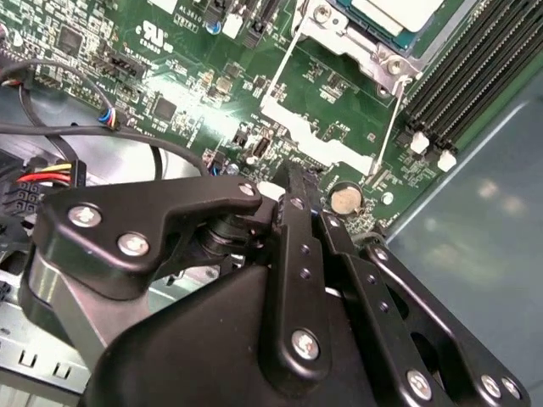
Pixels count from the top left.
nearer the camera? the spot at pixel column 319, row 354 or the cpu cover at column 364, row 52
the spot at pixel column 319, row 354
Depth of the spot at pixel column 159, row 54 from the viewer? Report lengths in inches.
7.1 in
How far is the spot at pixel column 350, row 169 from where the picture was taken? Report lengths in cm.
20.9 cm
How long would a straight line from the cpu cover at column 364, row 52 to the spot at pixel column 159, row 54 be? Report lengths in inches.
4.3 in
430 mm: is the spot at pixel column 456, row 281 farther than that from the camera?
nope
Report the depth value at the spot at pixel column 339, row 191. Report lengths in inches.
8.3 in
